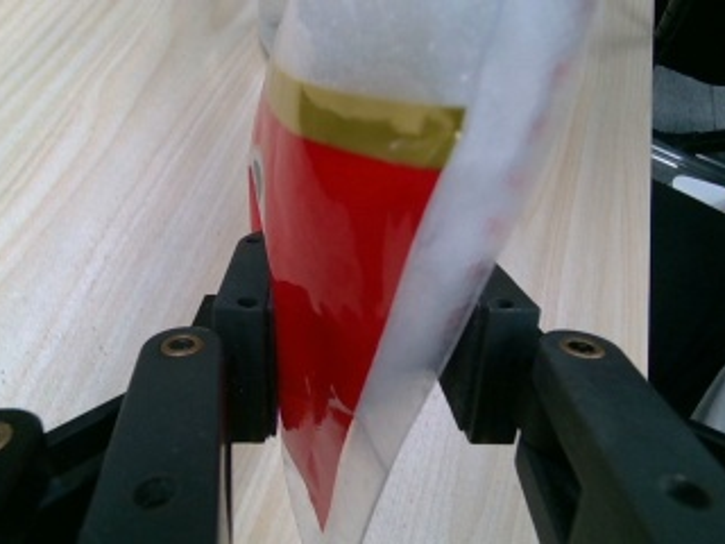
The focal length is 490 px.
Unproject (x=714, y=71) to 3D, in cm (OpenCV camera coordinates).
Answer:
(89.9, -51.5, 133.0)

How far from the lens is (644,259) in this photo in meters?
0.25

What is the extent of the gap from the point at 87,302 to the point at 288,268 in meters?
0.12

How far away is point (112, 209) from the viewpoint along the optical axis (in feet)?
0.62

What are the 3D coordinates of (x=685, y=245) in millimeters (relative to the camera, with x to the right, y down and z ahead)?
(222, -18, 356)

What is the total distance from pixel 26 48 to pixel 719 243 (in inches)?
17.24

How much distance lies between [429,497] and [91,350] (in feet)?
0.42

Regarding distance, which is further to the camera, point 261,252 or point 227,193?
point 227,193

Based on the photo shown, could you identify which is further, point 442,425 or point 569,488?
point 442,425

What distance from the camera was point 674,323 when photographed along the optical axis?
332 millimetres

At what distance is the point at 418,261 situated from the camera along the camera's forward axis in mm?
75

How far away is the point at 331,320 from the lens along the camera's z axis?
8.2cm

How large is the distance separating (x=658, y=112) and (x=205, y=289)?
1514 millimetres

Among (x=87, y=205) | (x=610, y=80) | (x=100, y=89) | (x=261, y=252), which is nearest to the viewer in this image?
(x=261, y=252)

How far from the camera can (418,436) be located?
18.1cm

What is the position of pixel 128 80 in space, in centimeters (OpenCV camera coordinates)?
(-10.8, -8.8, 21.8)

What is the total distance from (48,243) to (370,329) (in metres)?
0.15

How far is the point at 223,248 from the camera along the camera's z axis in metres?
0.19

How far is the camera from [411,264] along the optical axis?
75 mm

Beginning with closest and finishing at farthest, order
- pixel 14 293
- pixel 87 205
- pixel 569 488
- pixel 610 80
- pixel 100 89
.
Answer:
pixel 569 488, pixel 14 293, pixel 87 205, pixel 100 89, pixel 610 80

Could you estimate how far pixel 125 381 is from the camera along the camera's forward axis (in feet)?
0.53

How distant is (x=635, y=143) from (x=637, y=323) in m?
0.11

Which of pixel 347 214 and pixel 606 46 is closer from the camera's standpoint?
pixel 347 214
